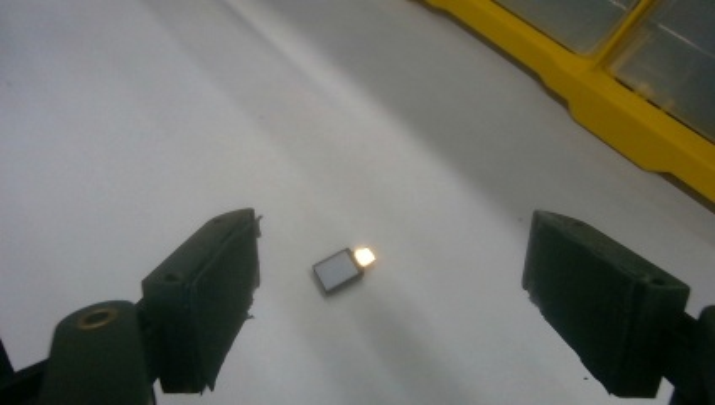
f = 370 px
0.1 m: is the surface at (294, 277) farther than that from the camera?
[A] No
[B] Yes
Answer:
B
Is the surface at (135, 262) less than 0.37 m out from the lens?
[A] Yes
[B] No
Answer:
A
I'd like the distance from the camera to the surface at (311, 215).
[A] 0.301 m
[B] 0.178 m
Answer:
B
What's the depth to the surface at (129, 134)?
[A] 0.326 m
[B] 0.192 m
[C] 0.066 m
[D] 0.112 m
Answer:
B
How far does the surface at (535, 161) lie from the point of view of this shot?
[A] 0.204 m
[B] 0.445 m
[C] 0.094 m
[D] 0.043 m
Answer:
A
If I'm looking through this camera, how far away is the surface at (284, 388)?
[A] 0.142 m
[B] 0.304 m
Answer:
A
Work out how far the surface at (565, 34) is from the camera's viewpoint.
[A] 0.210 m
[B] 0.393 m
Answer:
A
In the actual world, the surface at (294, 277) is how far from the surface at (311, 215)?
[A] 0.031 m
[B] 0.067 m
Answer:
A
